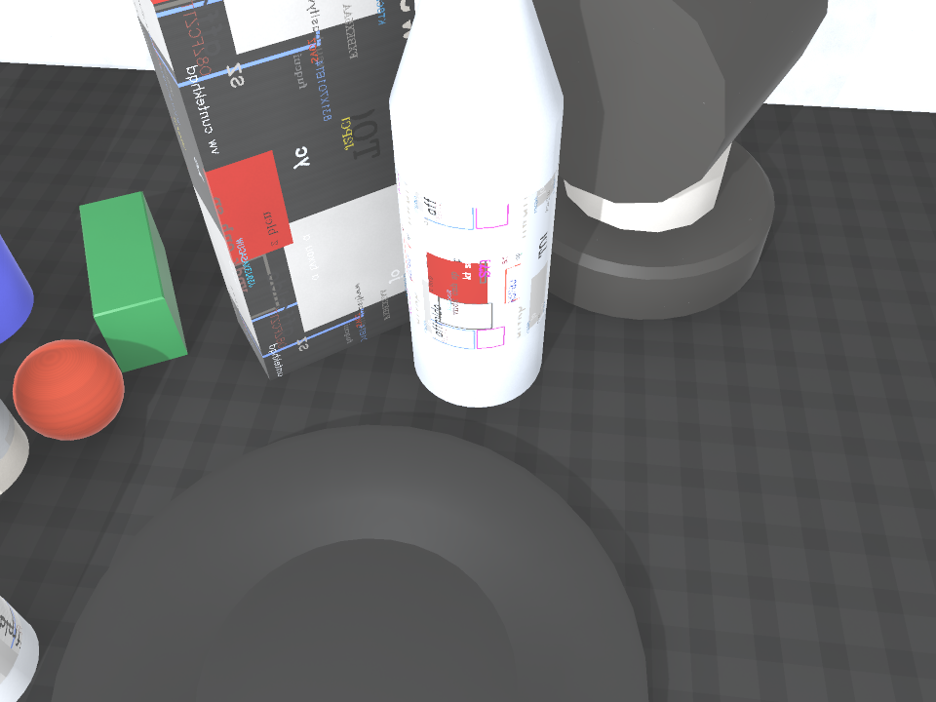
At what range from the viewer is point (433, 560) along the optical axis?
1.061ft

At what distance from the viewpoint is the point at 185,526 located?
0.32 metres

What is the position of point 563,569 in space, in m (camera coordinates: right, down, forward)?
(0.035, 0.080, 0.308)

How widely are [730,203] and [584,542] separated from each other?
194 mm

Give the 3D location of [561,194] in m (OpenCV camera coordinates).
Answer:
(0.046, -0.077, 0.415)

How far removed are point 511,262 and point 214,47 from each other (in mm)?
124

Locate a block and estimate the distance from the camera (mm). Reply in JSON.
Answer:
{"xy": [131, 282], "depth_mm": 373}

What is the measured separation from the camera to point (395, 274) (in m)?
0.38

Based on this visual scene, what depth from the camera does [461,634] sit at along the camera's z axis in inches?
11.99

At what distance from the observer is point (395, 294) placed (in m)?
0.39

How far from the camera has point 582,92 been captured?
1.110 ft

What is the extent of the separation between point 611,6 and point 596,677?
237 mm

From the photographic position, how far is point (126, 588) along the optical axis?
302 millimetres

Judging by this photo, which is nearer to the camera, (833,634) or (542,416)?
(833,634)

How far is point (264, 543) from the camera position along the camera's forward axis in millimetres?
325

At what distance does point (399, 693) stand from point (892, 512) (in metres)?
0.21

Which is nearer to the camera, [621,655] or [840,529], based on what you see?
[621,655]
